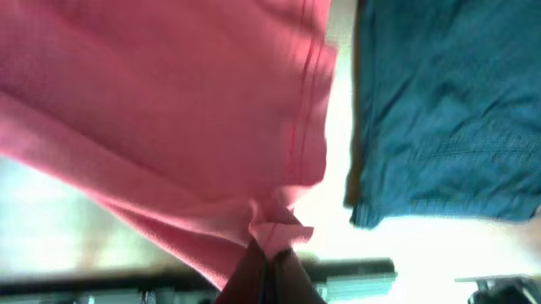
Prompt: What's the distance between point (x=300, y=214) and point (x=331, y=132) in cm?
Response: approx. 11.0 cm

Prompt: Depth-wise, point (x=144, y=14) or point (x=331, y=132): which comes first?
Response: point (x=144, y=14)

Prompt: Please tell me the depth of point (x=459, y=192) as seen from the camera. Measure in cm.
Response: approx. 28.3 cm

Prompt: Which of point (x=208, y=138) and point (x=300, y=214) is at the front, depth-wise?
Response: point (x=208, y=138)

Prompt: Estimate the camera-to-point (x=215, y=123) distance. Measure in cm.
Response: approx. 21.6 cm

